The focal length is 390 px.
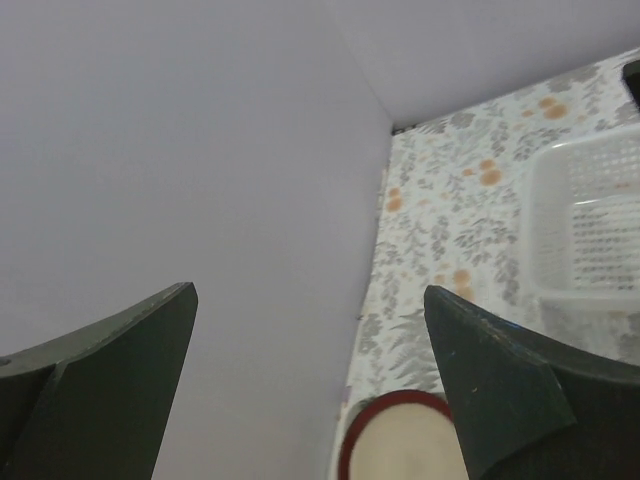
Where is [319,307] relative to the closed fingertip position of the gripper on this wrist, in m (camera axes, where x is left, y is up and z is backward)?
(-0.014, -0.091, -0.519)

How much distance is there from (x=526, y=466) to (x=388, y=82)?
994 mm

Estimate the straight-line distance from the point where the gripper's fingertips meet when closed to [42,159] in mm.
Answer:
347

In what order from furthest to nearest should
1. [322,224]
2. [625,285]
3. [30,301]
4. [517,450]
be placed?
[322,224] → [625,285] → [30,301] → [517,450]

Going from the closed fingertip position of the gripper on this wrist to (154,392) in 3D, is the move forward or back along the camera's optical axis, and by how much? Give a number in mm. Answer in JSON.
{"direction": "back", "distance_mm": 37}

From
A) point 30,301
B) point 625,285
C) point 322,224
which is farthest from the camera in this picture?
point 322,224

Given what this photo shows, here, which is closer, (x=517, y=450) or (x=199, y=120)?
(x=517, y=450)

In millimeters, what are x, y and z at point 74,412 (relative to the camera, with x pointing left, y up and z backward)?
(46, -33, -75)

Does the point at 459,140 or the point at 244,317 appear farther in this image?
the point at 459,140

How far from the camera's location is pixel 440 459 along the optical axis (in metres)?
0.508

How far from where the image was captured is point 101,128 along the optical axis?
0.415 metres

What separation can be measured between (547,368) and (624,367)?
0.046 feet

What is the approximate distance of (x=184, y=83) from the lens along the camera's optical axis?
51.4 cm

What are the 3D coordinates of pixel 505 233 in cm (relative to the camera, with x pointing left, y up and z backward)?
(-33.4, 1.8, -67.4)

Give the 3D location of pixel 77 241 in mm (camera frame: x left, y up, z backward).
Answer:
(229, 2, -380)

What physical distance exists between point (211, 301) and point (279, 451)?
0.237 meters

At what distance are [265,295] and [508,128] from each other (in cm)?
62.9

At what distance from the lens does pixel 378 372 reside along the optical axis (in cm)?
65.6

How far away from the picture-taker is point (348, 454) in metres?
0.575

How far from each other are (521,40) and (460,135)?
21.7cm

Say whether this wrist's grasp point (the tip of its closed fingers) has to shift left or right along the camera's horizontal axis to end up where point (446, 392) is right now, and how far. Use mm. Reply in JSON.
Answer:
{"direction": "right", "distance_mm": 45}

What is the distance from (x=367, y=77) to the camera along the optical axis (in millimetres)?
961

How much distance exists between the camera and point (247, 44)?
628mm

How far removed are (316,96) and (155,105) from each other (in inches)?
14.86

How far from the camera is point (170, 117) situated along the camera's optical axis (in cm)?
48.8

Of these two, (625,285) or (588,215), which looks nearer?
(625,285)

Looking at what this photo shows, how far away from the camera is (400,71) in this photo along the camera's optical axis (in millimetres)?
926
